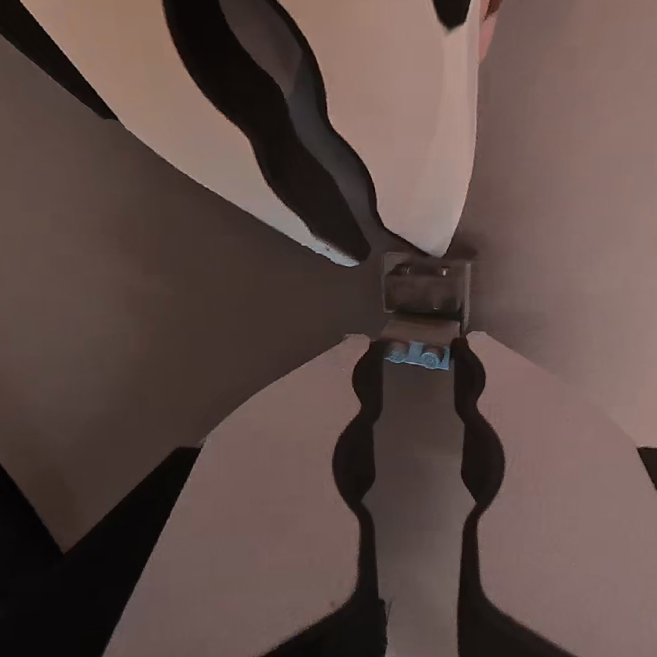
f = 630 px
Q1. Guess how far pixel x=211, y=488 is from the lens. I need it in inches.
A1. roughly 3.5 in

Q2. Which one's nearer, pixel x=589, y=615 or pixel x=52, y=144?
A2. pixel x=589, y=615

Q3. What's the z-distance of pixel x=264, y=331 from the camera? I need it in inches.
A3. roughly 7.6 in

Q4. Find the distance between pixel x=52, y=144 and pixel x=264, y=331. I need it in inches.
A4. roughly 3.1 in

